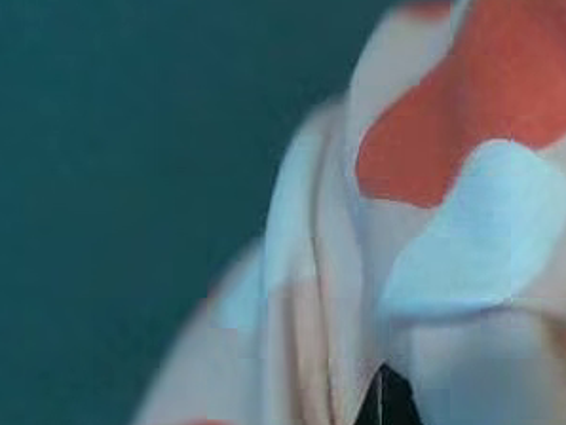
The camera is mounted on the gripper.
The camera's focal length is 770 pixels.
the depth at the surface at (x=394, y=274) in inches? Answer in JSON.
Answer: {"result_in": 3.5}
distance from the surface at (x=394, y=274) to the surface at (x=113, y=129) in inches? Answer in JSON.
Answer: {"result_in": 8.1}
What's the camera's distance to the surface at (x=179, y=137) in inches? Answer in JSON.
Answer: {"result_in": 11.4}
Depth to the surface at (x=113, y=129), please. Measure in inches. Answer in JSON.
Answer: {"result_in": 11.0}
The surface at (x=295, y=319) closer than the surface at (x=565, y=245)? Answer in JSON.
Answer: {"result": false}
I want to know how far the surface at (x=388, y=97) is from the surface at (x=301, y=410). Measure in inches. Answer in JSON.
Answer: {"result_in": 1.9}
How far is the surface at (x=301, y=410) from where the picture was taken in inches? Answer in JSON.
Answer: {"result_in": 4.2}
